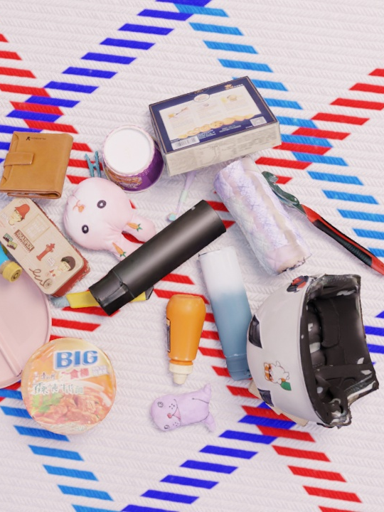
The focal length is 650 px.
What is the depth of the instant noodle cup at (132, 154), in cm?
108.8
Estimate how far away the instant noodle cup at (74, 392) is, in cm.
106.6
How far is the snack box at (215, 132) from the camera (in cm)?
105.3
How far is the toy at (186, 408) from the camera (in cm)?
109.2
